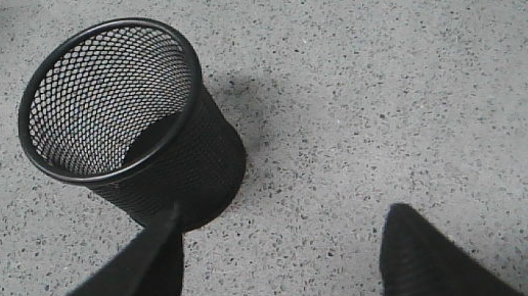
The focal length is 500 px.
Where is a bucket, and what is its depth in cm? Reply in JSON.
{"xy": [123, 119], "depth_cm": 31.1}
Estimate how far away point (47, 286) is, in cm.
29.7
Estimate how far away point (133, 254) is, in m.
0.091
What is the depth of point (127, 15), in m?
0.396
